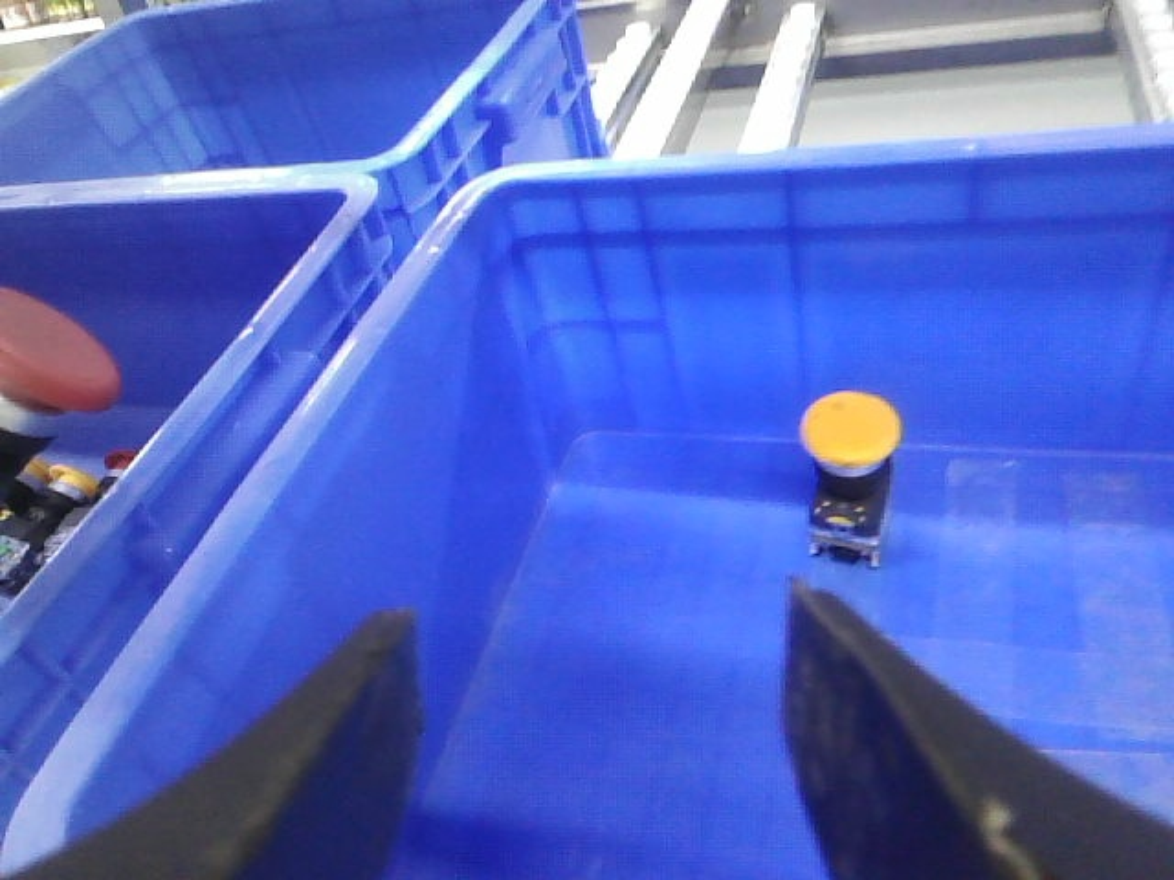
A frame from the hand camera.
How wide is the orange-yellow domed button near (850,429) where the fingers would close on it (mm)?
approx. 37 millimeters
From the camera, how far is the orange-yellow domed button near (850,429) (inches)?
approx. 14 inches
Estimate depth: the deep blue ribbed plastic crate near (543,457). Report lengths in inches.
approx. 18 inches
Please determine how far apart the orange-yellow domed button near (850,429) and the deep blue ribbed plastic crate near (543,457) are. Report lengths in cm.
approx. 16 centimeters
